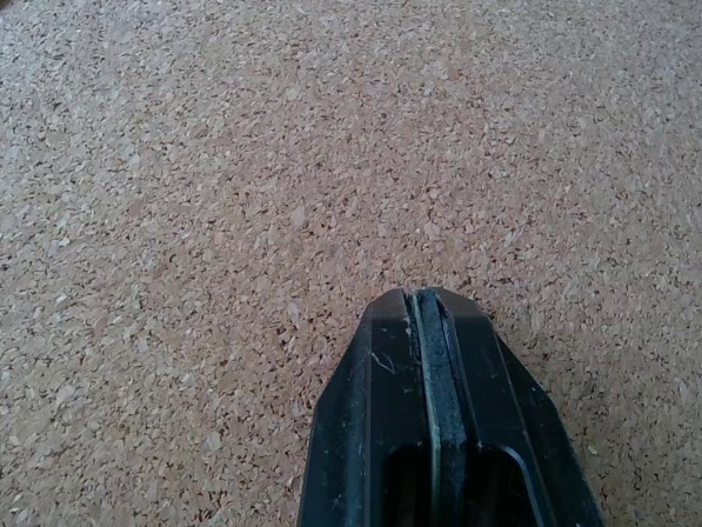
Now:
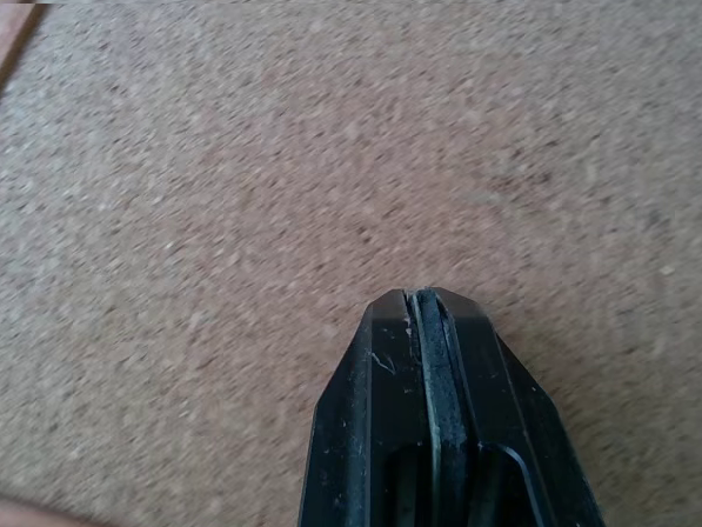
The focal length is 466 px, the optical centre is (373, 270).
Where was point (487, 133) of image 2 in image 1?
[440, 253]
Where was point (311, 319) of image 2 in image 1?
[196, 423]
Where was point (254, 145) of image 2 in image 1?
[190, 206]
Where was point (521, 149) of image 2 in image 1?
[471, 280]
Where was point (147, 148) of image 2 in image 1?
[71, 181]
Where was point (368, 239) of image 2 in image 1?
[284, 343]
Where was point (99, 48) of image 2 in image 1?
[55, 56]
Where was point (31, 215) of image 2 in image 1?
out of view
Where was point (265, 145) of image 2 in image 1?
[201, 209]
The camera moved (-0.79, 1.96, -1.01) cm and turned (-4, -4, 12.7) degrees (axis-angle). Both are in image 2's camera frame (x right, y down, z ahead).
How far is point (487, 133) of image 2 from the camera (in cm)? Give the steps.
Same point in image 1: (440, 253)
Lens distortion: small
Corrected for the turn = (440, 253) rotated by (4, 4, -12.7) degrees = (465, 202)
Shift in y = 202 - 133 = 69 px
Pixels from centre = 202 - 270 = -68 px
Depth = (focal length * move down - pixels from centre * move ahead) / shift = (466 * 1.96 - (-68) * (-1.01)) / 69 = (913.36 - 68.68) / 69 = 844.68 / 69 = 12.2 cm
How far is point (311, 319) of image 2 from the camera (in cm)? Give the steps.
Same point in image 1: (196, 423)
Lens distortion: small
Corrected for the turn = (196, 423) rotated by (4, 4, -12.7) degrees = (268, 415)
Shift in y = 415 - 319 = 96 px
Pixels from centre = 415 - 270 = 145 px
Depth = (focal length * move down - pixels from centre * move ahead) / shift = (466 * 1.96 - 145 * (-1.01)) / 96 = (913.36 - (-146.45)) / 96 = 1059.81 / 96 = 11.0 cm
